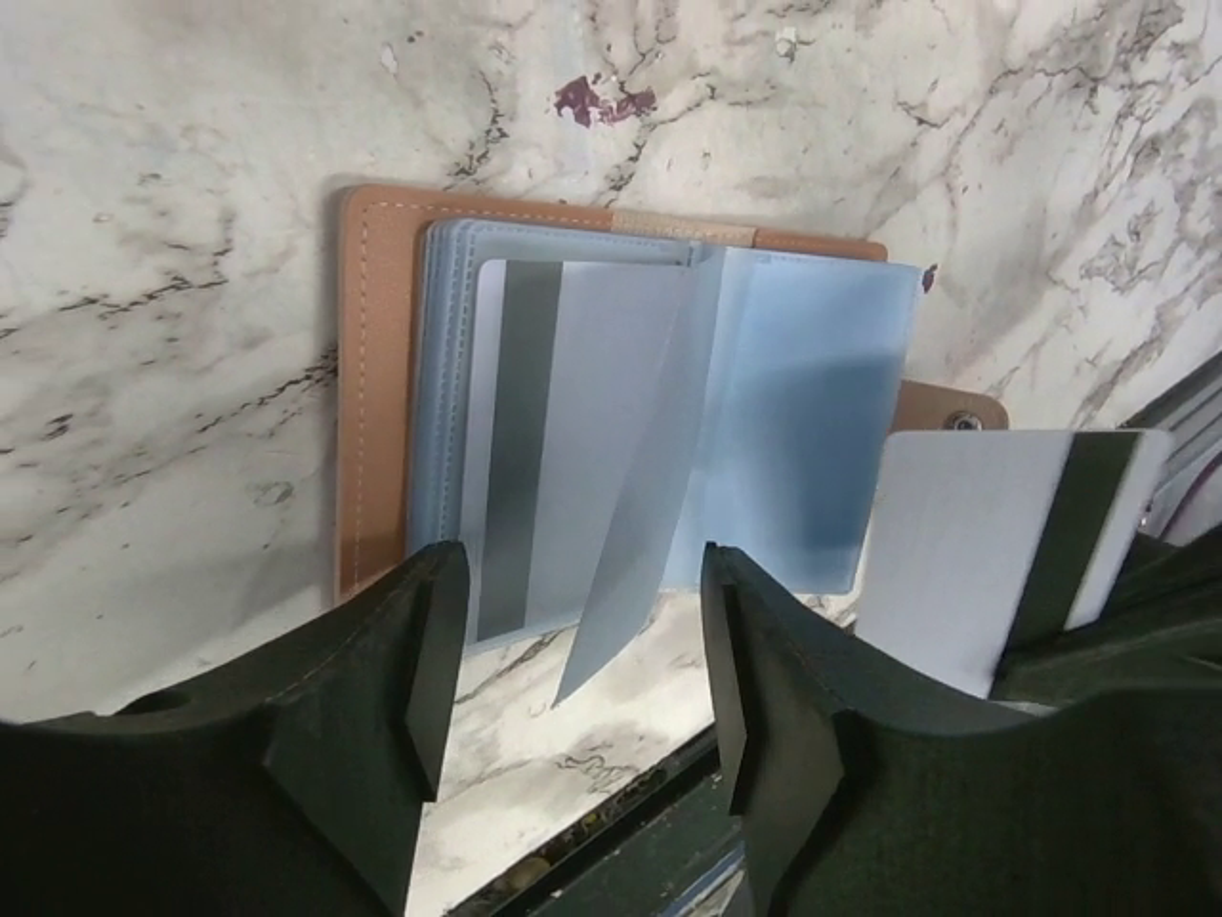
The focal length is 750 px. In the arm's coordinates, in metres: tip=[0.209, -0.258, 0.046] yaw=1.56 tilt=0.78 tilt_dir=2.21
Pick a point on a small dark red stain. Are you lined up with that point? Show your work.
Small dark red stain: at (592, 109)
Spot straight below the gripper: (521, 518)
Error right in the image ≈ 0.027 m
Error up in the image ≈ 0.082 m
Image right, in the arm's axes = (cos(yaw), sin(yaw)) = (cos(1.56), sin(1.56)) = (0.011, 1.000)
Image up, in the arm's axes = (-sin(yaw), cos(yaw)) = (-1.000, 0.011)
Move = error right × image right + error up × image up = 0.027 × (0.011, 1.000) + 0.082 × (-1.000, 0.011) = (-0.082, 0.028) m
Goal = tip + move = (0.209, -0.258) + (-0.082, 0.028) = (0.127, -0.230) m
Distance to move = √((-0.082)² + 0.028²) = 0.087 m
Lined up (within 0.02 m)? 0.087 ≥ 0.02, so no
